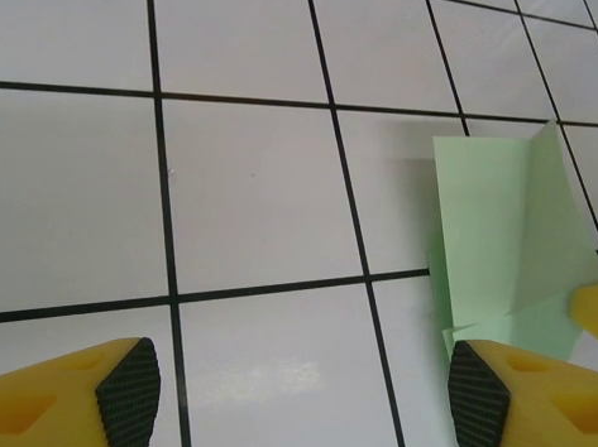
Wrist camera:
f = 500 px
How far to the left or right of where the gripper is pointing is the pale mint-green paper plane?
(a) right 11 cm
(b) left 11 cm
a
What's the distance to the pale mint-green paper plane from the camera position?
(a) 45 cm
(b) 27 cm
(c) 9 cm
(d) 16 cm
b
